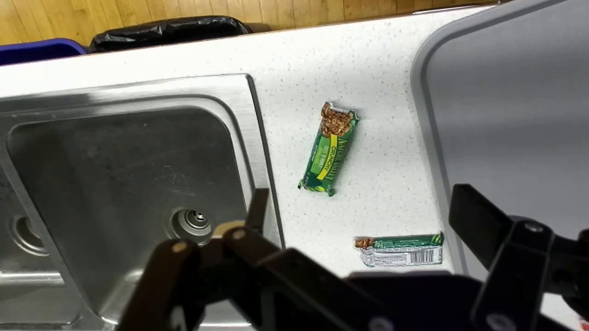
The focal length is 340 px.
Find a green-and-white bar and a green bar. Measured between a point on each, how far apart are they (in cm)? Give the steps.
Green-and-white bar: pixel (405, 250), depth ≈ 48.7 cm
Green bar: pixel (329, 151), depth ≈ 42.7 cm
Offset across the image ≈ 18.2 cm
Depth offset = 48.7 - 42.7 = 6.0 cm
Distance = sqrt(offset across the image^2 + depth offset^2) = sqrt(18.2^2 + 6.0^2) = 19.2 cm
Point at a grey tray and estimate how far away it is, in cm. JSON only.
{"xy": [501, 124], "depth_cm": 41.0}
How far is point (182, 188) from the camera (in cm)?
65.7
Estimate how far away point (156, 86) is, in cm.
43.7
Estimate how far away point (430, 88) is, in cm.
40.2
